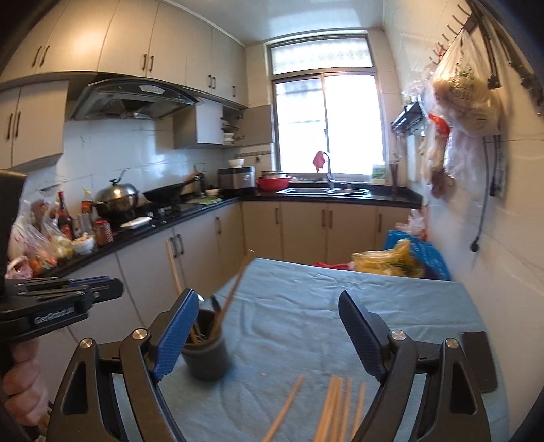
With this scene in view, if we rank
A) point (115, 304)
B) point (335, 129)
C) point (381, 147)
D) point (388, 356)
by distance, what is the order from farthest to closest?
point (335, 129)
point (381, 147)
point (115, 304)
point (388, 356)

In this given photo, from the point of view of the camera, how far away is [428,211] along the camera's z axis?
3.384 ft

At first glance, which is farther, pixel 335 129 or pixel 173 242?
pixel 335 129

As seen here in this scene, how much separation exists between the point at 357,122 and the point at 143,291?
87.51 inches

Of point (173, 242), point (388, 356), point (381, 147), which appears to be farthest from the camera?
point (381, 147)

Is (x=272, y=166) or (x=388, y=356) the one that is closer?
(x=388, y=356)

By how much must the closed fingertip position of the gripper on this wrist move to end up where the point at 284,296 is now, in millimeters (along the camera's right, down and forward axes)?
(40, 117, 373)

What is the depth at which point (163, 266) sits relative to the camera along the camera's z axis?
1.061 m

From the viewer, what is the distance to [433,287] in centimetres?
44.5

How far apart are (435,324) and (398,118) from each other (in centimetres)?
149.7

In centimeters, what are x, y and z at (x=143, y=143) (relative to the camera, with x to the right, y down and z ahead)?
(-99.0, -72.7, 132.5)

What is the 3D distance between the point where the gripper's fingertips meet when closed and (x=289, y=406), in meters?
0.237

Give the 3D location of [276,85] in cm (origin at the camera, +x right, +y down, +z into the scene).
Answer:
(9.2, -167.2, 190.7)

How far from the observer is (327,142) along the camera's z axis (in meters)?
1.892

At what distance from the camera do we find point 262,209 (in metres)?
1.704

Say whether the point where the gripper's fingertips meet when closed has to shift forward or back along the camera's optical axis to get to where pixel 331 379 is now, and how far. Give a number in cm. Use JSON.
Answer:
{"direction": "forward", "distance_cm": 13.5}

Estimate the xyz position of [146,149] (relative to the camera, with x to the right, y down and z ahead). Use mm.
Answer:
(-973, -689, 1367)

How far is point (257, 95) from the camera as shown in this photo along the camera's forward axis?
189.7 centimetres

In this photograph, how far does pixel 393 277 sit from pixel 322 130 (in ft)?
6.019

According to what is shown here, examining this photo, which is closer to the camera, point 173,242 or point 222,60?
point 173,242

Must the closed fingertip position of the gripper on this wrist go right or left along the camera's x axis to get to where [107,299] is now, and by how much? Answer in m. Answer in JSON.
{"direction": "left", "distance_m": 0.149}

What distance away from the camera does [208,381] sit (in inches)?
10.62

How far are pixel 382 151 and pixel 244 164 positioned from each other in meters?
1.478

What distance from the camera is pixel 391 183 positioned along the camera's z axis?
1.632 metres

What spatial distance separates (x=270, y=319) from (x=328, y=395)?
0.706 ft

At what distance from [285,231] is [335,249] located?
1.374 feet

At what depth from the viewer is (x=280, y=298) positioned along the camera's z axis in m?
0.497
